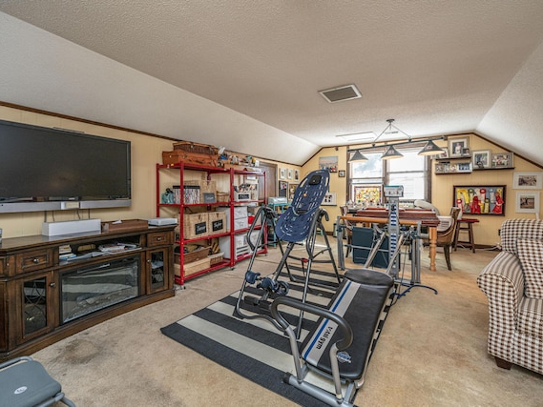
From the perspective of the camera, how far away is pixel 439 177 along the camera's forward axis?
612 cm

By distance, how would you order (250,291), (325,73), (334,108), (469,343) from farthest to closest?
(334,108)
(250,291)
(325,73)
(469,343)

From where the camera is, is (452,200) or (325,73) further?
(452,200)

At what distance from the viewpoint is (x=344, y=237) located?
6.60 meters

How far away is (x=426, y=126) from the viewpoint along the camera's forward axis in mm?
5182

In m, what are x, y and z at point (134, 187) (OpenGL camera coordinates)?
(-1.90, 0.22, -3.51)

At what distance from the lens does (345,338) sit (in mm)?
1282

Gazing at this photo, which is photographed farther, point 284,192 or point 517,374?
point 284,192

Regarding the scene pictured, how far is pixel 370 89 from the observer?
330 centimetres

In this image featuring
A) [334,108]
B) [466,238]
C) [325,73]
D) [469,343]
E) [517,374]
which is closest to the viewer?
[517,374]

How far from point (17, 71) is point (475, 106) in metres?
5.72

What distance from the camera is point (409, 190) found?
6516 mm

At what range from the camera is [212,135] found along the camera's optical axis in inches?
177

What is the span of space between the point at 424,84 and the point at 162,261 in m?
3.91

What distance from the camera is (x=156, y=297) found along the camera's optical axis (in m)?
3.01

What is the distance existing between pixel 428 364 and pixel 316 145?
6.02m

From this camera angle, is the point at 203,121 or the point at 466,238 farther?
the point at 466,238

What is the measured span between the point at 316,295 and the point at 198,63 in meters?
2.95

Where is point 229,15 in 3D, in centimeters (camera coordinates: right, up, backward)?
(-31, 140, -190)

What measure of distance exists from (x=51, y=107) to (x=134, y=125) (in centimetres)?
90

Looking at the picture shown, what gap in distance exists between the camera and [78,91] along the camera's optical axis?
8.75 feet

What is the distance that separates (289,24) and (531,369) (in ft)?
10.0

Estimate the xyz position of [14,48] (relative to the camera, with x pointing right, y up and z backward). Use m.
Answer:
(-2.12, 1.28, -2.09)
